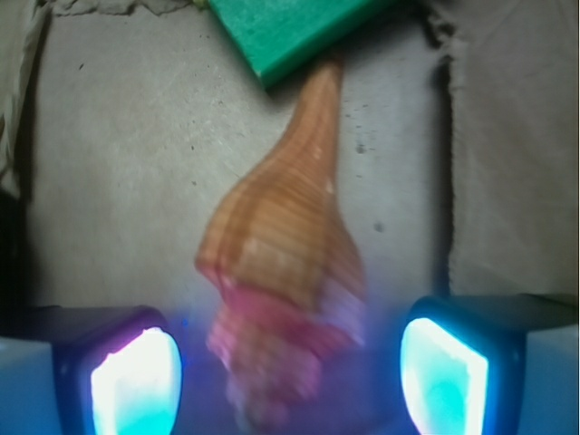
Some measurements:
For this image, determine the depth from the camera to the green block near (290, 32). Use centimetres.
5.9 centimetres
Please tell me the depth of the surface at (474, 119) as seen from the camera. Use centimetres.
7.2 centimetres
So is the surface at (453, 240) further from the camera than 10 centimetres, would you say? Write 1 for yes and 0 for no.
0
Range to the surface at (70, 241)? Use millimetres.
69 millimetres
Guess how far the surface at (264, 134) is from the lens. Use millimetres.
72 millimetres
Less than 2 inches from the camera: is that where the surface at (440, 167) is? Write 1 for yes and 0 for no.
0
